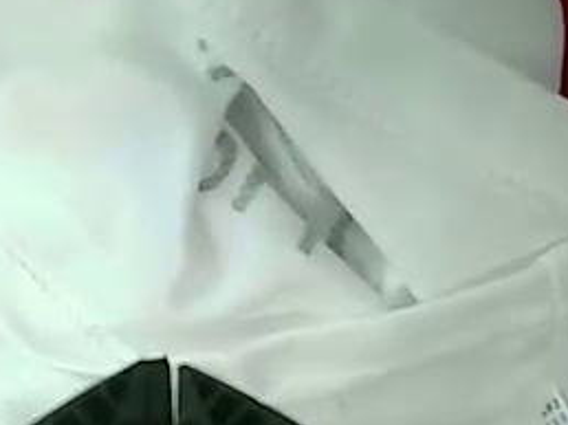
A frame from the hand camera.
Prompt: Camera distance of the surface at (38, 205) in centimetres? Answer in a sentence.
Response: I'd say 17.7 centimeters.

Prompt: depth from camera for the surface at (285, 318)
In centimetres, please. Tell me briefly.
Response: Maybe 17.8 centimeters.

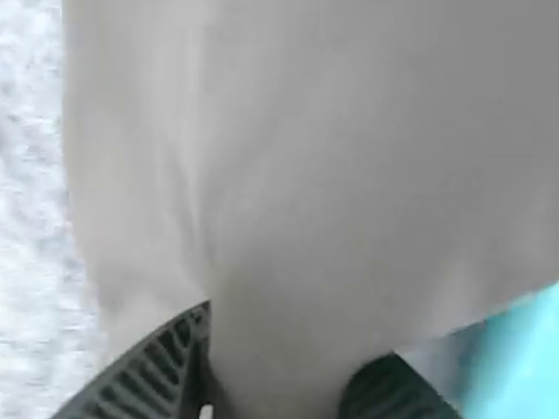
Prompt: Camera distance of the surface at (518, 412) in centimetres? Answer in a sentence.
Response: I'd say 21.5 centimeters.

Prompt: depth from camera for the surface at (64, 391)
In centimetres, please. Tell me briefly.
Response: Maybe 24.2 centimeters.

